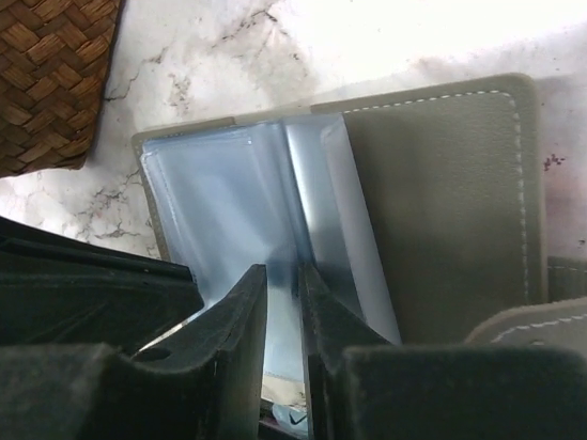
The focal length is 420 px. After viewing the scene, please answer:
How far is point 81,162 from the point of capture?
217 mm

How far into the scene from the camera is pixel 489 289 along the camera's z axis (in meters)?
0.11

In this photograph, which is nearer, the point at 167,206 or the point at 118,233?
the point at 167,206

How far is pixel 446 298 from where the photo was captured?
123mm

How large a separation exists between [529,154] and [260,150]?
3.07 inches

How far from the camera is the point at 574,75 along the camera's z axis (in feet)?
0.30

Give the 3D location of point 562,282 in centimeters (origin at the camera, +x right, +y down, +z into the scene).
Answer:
(6.8, 1.6, 10.3)

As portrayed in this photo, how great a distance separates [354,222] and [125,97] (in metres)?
0.12

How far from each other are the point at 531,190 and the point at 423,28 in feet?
0.16

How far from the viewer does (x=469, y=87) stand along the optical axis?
0.10 meters

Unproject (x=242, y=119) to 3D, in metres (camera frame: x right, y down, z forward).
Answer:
(-0.018, -0.036, 0.152)

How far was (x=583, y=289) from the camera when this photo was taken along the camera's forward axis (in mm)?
98

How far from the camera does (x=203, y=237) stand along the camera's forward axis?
0.17m

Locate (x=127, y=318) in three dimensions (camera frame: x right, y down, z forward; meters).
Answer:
(-0.060, 0.036, 0.152)

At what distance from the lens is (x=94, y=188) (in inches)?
9.09

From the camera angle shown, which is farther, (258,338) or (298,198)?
(298,198)

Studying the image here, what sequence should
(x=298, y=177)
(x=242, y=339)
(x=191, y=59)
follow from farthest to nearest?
(x=191, y=59) > (x=298, y=177) > (x=242, y=339)

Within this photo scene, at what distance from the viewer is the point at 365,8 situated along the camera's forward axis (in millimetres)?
113

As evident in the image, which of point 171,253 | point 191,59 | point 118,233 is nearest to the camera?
point 191,59

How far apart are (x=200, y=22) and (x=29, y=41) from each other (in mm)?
63

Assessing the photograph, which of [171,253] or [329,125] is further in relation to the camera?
[171,253]

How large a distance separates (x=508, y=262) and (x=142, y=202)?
16.5 cm
